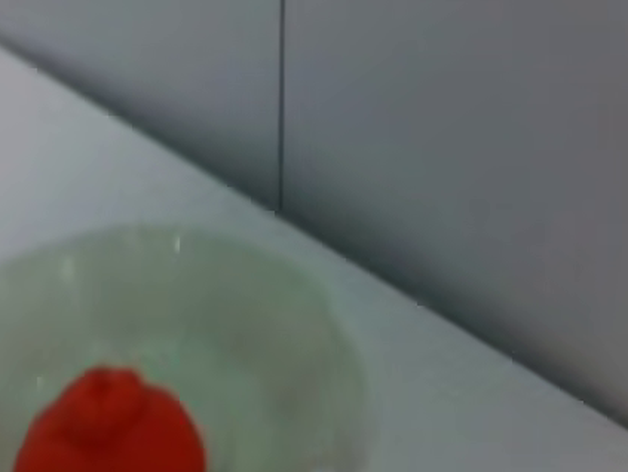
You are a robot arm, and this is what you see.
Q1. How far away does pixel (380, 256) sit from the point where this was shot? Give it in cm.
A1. 56.1

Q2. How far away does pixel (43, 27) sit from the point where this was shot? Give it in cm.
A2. 69.3

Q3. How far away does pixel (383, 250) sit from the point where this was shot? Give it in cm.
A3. 55.7

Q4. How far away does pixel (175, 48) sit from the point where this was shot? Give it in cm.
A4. 60.2

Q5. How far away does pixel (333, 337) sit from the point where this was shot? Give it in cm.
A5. 47.6

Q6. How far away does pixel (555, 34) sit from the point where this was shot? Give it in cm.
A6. 40.8

